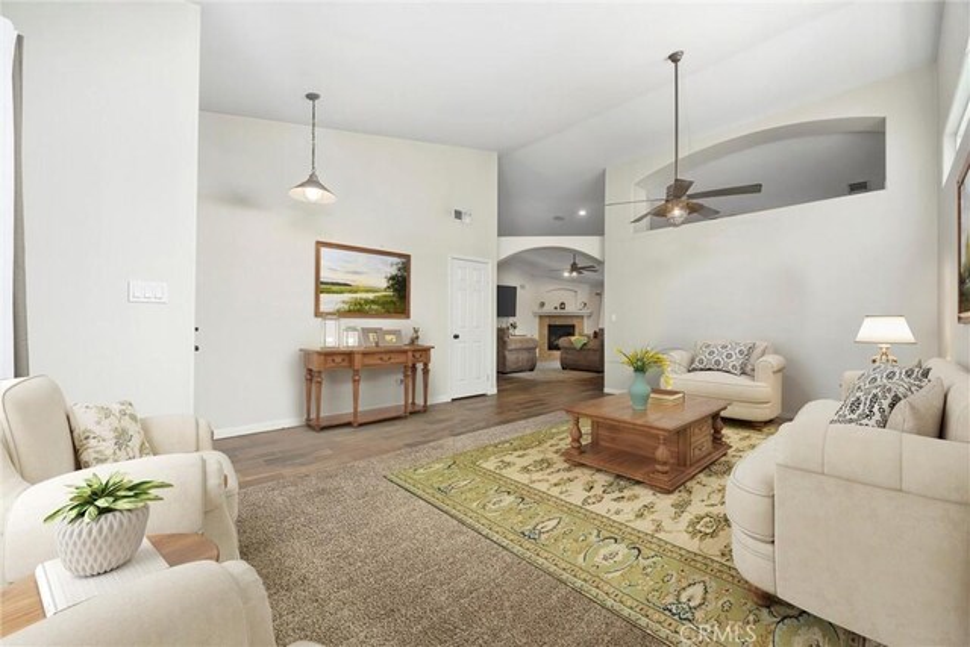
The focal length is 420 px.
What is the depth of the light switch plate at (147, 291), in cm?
237.1
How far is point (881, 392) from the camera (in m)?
1.725
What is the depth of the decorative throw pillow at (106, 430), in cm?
168.3
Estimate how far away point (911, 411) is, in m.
1.447
